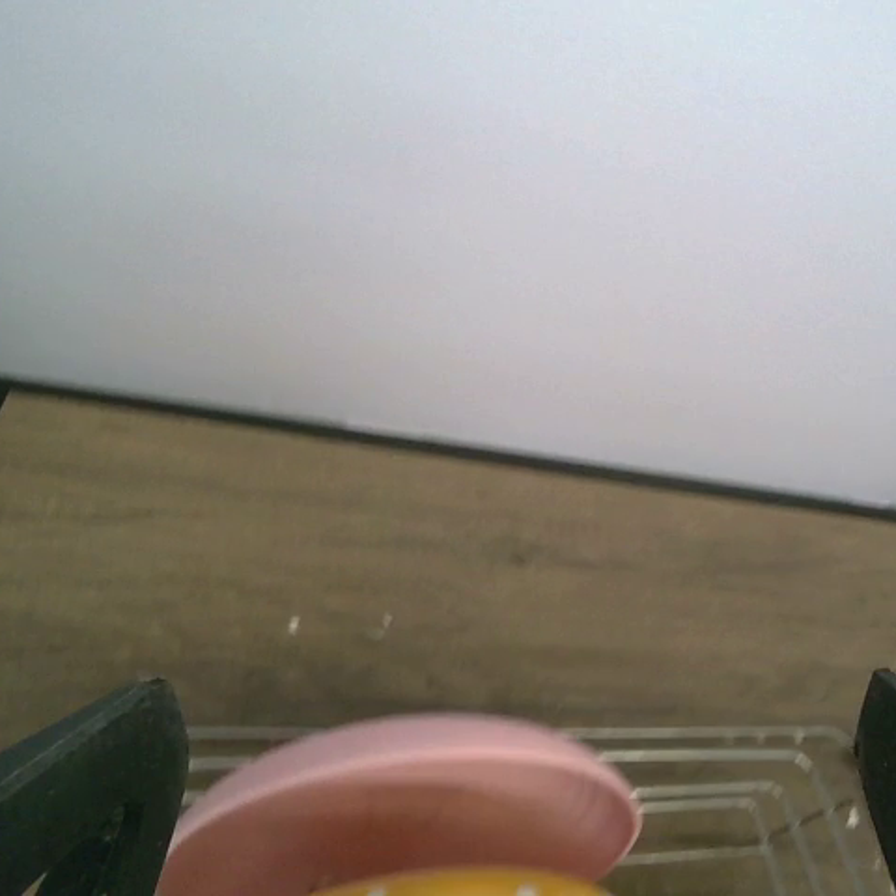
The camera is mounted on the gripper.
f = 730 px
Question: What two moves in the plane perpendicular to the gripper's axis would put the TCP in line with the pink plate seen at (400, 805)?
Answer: left 5.1 centimeters, down 19.6 centimeters

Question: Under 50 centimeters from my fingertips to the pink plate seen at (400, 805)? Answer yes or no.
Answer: yes

